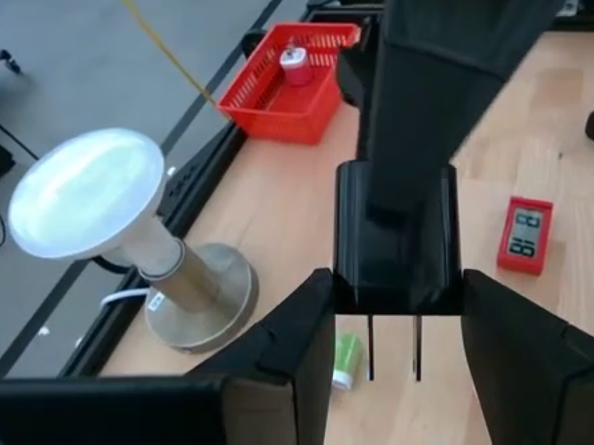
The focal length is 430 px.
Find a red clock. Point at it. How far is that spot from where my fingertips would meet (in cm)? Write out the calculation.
Where the fingertips would meet: at (396, 285), depth ≈ 11.0 cm
Red clock: at (522, 239), depth ≈ 34.4 cm
Ahead = object depth - fingertip depth = 34.4 - 11.0 = 23.4 cm
Right of the fingertips ≈ 12.3 cm
Down from the fingertips ≈ 0.4 cm
Straight-line distance = sqrt(ahead^2 + right^2 + down^2) = sqrt(23.4^2 + 12.3^2 + 0.4^2) = 26.4 cm
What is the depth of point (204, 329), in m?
0.350
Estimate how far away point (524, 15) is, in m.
0.090
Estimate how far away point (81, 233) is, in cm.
23.1
